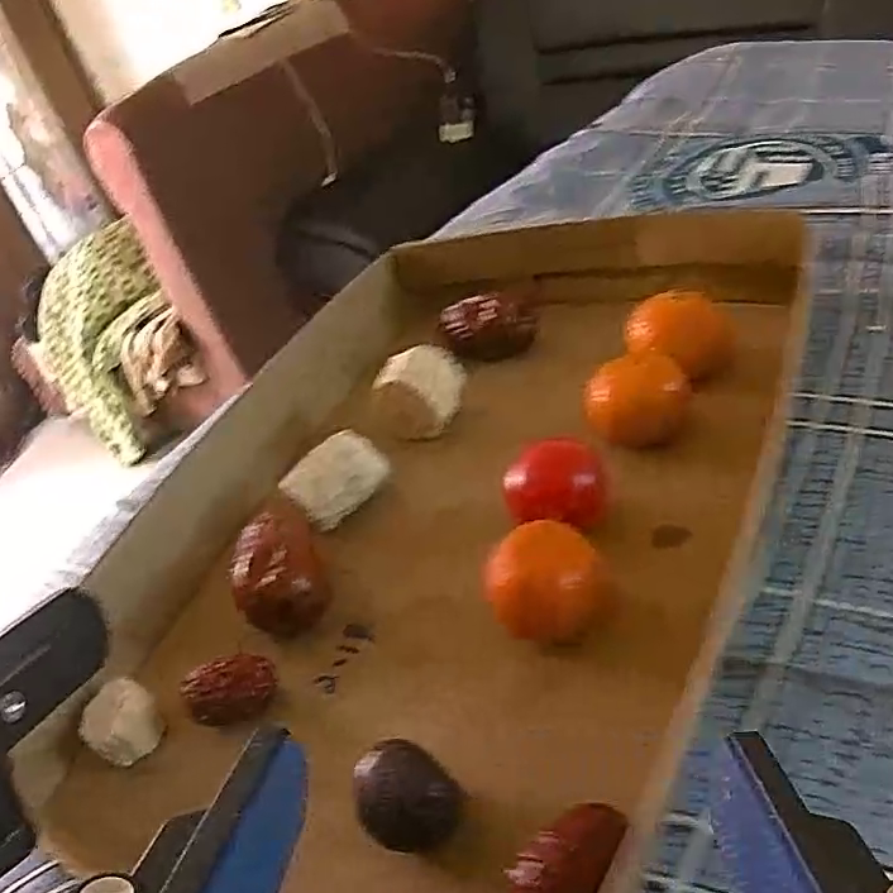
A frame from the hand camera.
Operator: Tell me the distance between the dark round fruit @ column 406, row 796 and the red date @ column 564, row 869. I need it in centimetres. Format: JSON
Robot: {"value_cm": 4.1}
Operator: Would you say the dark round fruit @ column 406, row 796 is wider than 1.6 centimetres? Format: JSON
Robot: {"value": true}
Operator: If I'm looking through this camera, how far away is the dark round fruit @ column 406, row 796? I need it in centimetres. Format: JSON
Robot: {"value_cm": 16.7}
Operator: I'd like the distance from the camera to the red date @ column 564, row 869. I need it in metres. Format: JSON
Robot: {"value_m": 0.146}
